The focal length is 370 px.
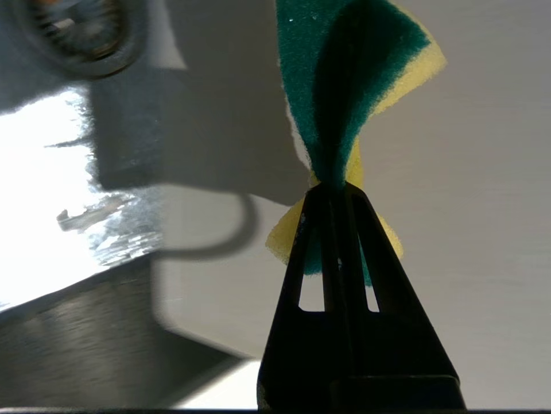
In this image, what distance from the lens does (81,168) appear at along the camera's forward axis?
0.415 meters

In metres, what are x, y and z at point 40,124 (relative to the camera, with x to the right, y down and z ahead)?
(-0.233, -0.082, 0.388)

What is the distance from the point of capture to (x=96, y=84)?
1.349ft

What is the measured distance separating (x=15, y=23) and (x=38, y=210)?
17.5cm

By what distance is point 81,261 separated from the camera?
1.389ft

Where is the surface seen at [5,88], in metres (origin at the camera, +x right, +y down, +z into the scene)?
(-0.251, -0.111, 0.368)

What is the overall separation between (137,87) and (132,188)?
114 millimetres

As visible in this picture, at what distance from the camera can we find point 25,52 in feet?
1.219

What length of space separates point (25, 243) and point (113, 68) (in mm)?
204

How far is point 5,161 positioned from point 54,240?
0.291ft

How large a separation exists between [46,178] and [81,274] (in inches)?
4.27

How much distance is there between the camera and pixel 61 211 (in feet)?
1.342

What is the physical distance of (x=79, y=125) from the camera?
0.408 m

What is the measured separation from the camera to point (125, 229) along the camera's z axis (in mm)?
445

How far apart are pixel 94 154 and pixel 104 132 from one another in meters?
0.027

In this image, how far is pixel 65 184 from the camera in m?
0.408

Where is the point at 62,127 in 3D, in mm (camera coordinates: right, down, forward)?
(-218, -81, 399)

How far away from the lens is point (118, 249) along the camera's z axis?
442 mm
